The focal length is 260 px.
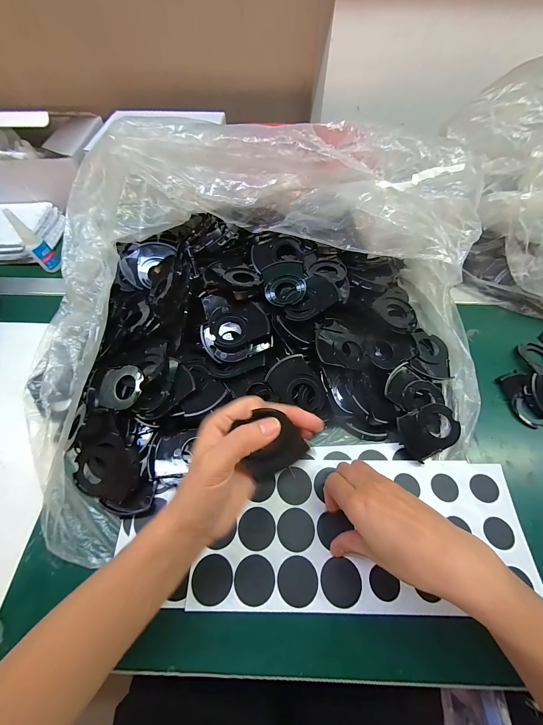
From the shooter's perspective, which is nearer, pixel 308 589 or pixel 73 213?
pixel 308 589

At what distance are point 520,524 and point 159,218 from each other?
603 mm

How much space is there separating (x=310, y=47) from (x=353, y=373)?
201.0 cm

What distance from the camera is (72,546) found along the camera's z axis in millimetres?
273

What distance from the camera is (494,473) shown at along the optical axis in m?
0.305

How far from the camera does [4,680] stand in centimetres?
18.4

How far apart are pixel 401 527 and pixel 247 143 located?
455mm

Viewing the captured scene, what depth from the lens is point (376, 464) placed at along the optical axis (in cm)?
32.0

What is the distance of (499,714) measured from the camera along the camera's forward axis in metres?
0.398

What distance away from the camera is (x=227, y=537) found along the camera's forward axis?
28.1 centimetres

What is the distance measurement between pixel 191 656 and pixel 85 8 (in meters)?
1.940

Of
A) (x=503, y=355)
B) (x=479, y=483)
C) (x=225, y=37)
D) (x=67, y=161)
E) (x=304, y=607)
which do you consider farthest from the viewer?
(x=225, y=37)

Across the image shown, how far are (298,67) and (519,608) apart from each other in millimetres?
2253

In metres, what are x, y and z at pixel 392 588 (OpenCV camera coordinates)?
(0.119, 0.222, 0.260)

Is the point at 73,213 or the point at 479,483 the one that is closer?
the point at 479,483

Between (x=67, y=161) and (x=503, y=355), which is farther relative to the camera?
(x=67, y=161)

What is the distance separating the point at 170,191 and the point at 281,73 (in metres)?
1.813

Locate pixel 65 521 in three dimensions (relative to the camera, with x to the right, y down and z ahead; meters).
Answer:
(-0.221, 0.170, 0.284)

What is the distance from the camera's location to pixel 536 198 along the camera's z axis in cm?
37.6

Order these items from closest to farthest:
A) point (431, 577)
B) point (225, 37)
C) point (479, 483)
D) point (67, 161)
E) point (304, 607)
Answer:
1. point (431, 577)
2. point (304, 607)
3. point (479, 483)
4. point (67, 161)
5. point (225, 37)

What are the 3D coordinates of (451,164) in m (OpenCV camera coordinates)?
(0.213, -0.233, 0.313)

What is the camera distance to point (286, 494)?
0.304 meters

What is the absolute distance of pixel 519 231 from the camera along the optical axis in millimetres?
395
